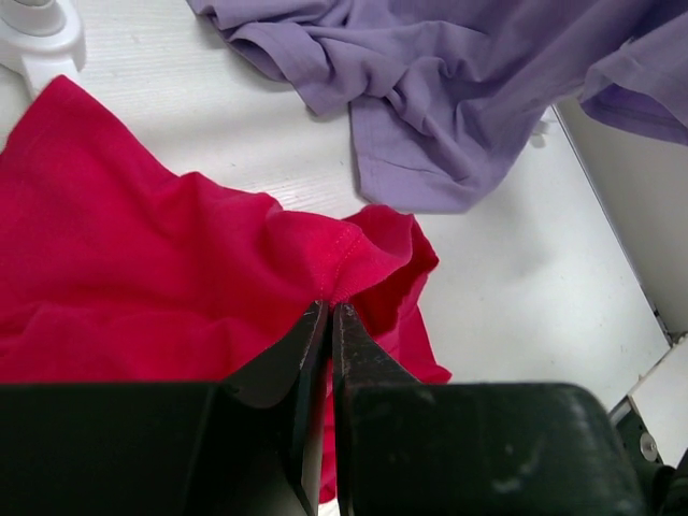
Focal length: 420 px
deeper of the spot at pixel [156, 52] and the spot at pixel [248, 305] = spot at pixel [156, 52]
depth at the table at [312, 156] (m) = 0.377
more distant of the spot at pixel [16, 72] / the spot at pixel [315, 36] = spot at pixel [315, 36]
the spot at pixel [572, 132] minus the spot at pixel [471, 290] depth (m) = 0.197
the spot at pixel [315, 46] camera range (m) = 0.369
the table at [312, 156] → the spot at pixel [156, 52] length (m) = 0.149
